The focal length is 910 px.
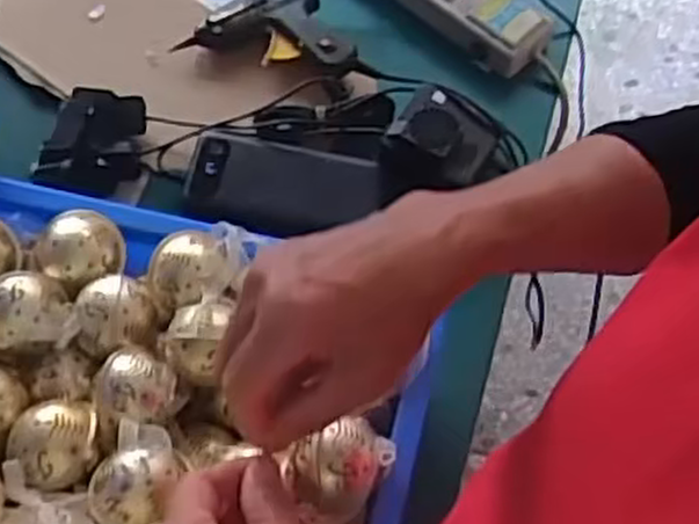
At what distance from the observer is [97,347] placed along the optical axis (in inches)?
22.54

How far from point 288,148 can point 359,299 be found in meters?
0.384

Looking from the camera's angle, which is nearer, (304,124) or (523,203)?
(523,203)

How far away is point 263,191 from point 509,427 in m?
0.793

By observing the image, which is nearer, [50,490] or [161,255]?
[50,490]

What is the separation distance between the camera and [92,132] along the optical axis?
69.9 centimetres

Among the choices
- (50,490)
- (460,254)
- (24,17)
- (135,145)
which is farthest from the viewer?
(24,17)

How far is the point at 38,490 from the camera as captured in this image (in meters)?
0.518

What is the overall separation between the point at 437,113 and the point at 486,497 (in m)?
0.354

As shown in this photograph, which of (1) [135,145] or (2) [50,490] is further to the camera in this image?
(1) [135,145]

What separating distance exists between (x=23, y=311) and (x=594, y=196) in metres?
0.354

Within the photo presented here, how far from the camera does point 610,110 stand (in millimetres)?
1623

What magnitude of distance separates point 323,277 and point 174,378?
0.229 meters

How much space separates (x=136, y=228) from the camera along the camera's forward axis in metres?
0.625

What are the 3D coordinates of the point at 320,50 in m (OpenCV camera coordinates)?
(-0.024, -0.172, 0.740)

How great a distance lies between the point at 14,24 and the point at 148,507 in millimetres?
492

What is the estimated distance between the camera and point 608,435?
324mm

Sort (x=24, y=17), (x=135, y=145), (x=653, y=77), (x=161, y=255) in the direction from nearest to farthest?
(x=161, y=255)
(x=135, y=145)
(x=24, y=17)
(x=653, y=77)

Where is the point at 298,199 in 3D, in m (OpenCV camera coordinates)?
(-0.039, -0.048, 0.700)

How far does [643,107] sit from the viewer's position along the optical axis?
1624mm

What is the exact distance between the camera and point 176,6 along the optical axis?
807 millimetres

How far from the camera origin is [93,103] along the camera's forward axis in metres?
0.707

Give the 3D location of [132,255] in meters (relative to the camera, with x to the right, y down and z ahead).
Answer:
(-0.152, -0.004, 0.634)
